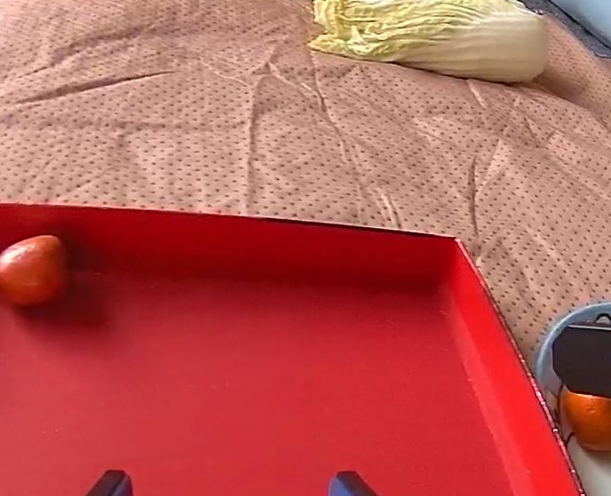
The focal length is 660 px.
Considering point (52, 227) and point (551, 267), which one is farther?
point (551, 267)

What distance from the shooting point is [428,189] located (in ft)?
1.345

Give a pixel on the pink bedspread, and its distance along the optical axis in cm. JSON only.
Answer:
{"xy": [220, 117], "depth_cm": 42.4}

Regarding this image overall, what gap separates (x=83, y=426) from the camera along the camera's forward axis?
224mm

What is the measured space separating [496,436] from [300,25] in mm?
420

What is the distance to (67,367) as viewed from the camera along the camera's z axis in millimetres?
242

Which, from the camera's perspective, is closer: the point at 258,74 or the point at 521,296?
the point at 521,296

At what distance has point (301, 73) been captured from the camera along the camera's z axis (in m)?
0.489

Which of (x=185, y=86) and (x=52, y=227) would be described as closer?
(x=52, y=227)

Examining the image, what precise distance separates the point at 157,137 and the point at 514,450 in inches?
10.65

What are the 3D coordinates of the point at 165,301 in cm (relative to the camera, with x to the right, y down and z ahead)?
(-6.0, 2.3, 28.1)

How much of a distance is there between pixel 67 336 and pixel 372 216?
0.184 m

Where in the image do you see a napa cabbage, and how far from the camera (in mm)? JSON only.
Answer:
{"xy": [433, 28], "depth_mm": 527}

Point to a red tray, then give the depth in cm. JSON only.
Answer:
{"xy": [220, 401], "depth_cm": 24.8}

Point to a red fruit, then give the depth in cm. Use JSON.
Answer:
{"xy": [30, 269], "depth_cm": 24.7}

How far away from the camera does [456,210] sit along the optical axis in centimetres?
39.9

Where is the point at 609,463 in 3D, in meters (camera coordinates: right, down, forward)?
(0.143, 0.094, 0.270)

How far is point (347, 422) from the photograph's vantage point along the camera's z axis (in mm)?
253

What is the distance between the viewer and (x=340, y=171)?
40.0 cm

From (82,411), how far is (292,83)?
0.316m

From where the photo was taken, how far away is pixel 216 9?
0.555 meters

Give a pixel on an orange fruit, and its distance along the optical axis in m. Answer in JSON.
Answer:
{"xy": [602, 420], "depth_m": 0.260}
